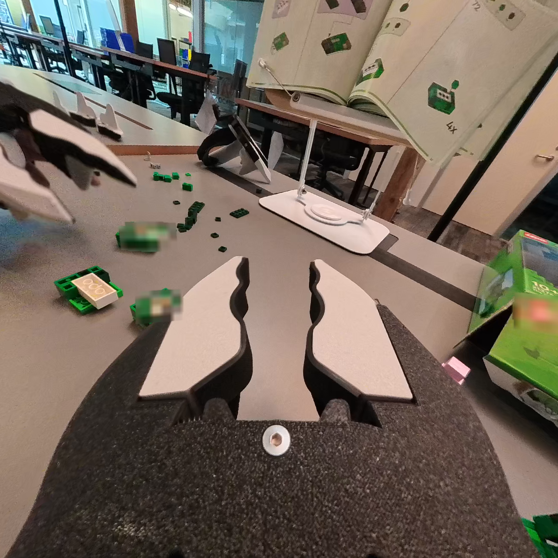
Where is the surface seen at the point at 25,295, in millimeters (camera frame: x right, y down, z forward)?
(-204, 13, 189)

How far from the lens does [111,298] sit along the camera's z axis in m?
0.189

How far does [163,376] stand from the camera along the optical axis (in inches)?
2.59

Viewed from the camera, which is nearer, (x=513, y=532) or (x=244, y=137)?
(x=513, y=532)

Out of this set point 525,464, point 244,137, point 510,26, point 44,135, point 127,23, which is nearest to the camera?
point 525,464

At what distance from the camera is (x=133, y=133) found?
560 millimetres

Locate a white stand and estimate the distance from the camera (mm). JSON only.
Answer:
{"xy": [325, 220], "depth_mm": 422}

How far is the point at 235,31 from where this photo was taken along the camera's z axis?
4.124m

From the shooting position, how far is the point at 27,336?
16.4 centimetres

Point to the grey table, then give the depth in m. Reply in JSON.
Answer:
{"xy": [272, 302], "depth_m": 0.242}

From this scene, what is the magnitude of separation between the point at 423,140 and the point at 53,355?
16.44 inches

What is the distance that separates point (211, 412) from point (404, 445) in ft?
0.143

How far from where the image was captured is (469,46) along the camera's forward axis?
0.266 m

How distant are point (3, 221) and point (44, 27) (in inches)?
283.27

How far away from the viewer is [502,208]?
9.208ft

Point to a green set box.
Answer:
[525,317]

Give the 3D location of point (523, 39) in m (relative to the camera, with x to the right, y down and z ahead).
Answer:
(0.274, -0.267, 0.262)

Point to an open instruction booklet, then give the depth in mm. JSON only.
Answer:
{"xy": [392, 60], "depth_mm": 268}

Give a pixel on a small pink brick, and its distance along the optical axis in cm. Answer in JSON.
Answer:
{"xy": [455, 368], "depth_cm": 17.2}

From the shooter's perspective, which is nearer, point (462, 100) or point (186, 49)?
point (462, 100)

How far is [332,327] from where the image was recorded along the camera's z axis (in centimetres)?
8.2

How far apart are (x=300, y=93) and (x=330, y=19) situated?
0.083 meters
